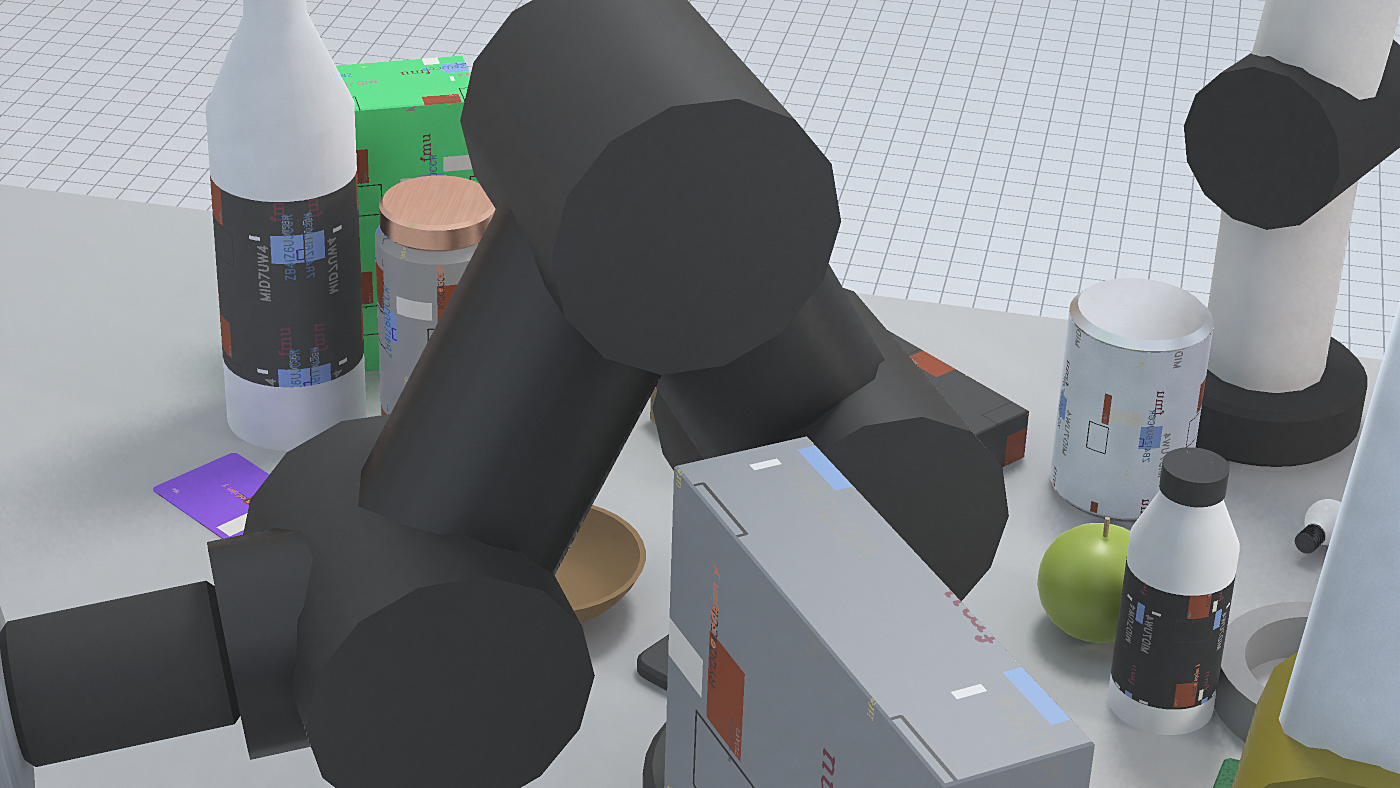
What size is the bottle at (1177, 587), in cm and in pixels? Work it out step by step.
Physical span ≈ 14.0 cm
Edge pixels: (1155, 733), (1199, 448)
Span in the image = √((1199 - 1155)² + (733 - 448)²) = 288 px
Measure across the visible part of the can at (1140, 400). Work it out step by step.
Physical span ≈ 7.2 cm
Edge pixels: (1060, 391), (1200, 408)
Span in the image = √((1200 - 1060)² + (408 - 391)²) = 141 px
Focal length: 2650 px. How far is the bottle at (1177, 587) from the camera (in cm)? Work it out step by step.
Distance from the camera = focal length · physical span / span in the image = 2650 · 14.0 / 288 = 128.8 cm
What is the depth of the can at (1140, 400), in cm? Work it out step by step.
Distance from the camera = focal length · physical span / span in the image = 2650 · 7.2 / 141 = 135.3 cm
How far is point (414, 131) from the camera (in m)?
1.436
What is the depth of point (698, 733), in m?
0.908
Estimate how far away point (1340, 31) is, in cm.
133.4
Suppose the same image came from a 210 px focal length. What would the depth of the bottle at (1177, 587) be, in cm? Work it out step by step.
Distance from the camera = focal length · physical span / span in the image = 210 · 14.0 / 288 = 10.2 cm
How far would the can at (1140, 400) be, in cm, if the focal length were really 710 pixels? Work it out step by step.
Distance from the camera = focal length · physical span / span in the image = 710 · 7.2 / 141 = 36.3 cm
